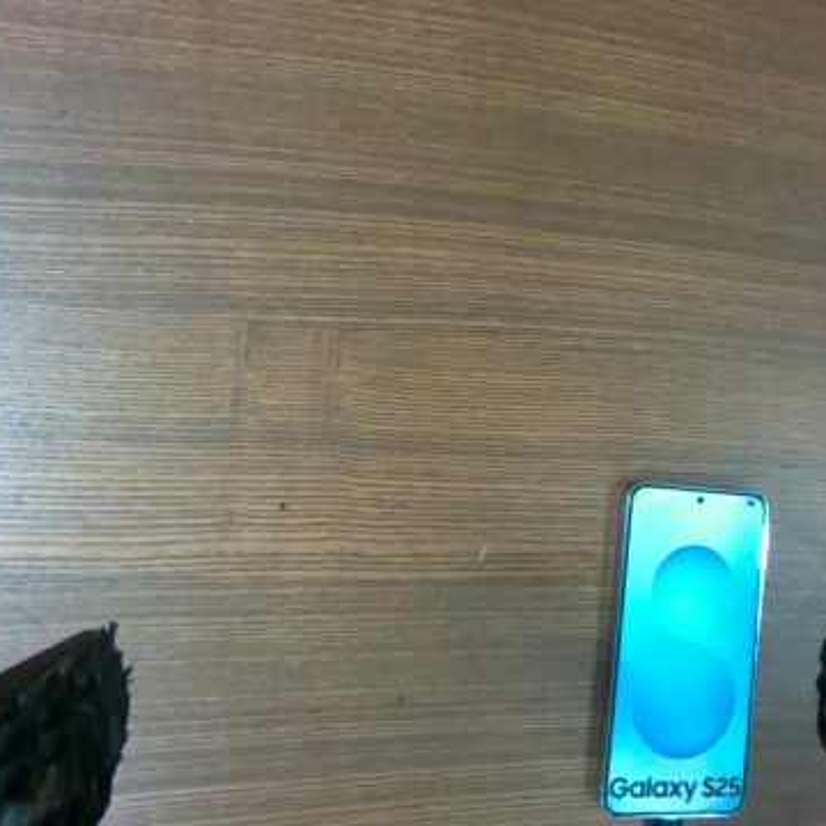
In the left-right direction, the phone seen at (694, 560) is displaced from the claw by 9.3 cm right.
Along the camera's viewing axis, the phone is 33.5 cm out.
